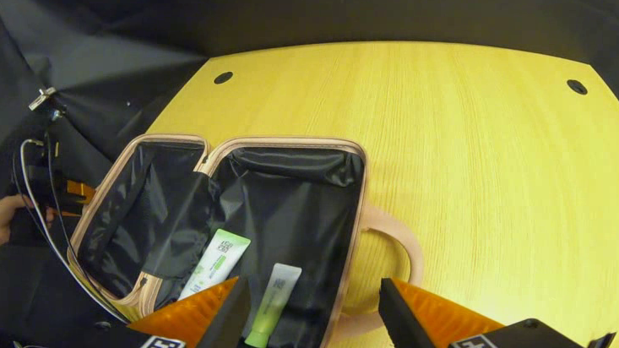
the depth at the suitcase at pixel (306, 210)? (Unit: centimeters) Answer in JSON. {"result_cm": 33.6}
I want to know how far the green cap at pixel (257, 339) is from the camera. (Unit: centimeters) Answer in JSON. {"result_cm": 22.4}
What's the depth of the point at (268, 344) in this frame? (Unit: centimeters) Answer in JSON. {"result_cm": 22.7}
Find the real distance, not the image one, between the yellow table at pixel (483, 176) and the point at (387, 169). (Unit: centimeters) Answer in JSON. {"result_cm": 14.5}
